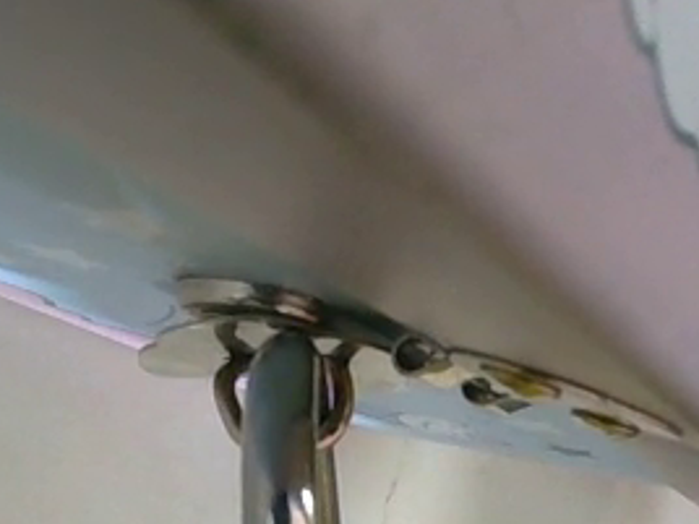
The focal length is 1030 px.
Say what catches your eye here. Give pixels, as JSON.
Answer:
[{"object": "hasp ring", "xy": [282, 358]}]

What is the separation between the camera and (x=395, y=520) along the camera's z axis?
0.605 feet

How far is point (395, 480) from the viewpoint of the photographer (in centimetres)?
18.3

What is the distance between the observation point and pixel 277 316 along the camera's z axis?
6.7 centimetres

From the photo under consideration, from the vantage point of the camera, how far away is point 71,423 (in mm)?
118

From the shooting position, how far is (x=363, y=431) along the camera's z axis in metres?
0.172
